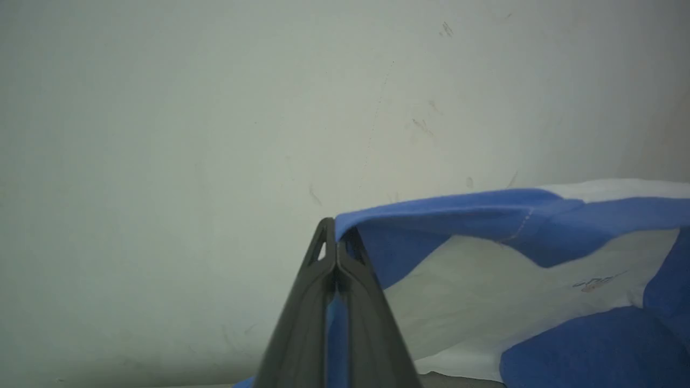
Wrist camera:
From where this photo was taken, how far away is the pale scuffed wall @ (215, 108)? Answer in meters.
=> 0.268 m
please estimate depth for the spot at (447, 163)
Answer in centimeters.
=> 31.4 cm
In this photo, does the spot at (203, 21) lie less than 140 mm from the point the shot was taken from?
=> no
